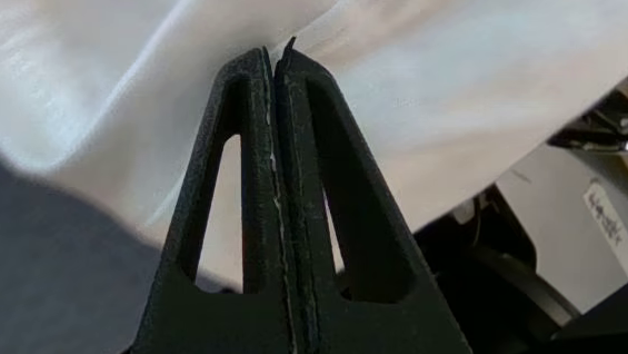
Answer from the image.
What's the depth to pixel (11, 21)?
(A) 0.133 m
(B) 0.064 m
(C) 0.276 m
A
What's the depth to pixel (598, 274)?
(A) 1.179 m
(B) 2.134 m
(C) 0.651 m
C
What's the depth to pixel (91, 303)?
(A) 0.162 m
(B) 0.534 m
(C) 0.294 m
A
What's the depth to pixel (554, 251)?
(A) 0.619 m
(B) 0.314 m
A
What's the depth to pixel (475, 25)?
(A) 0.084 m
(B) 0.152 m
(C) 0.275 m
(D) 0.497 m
B
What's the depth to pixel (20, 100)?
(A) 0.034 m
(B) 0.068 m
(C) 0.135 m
C
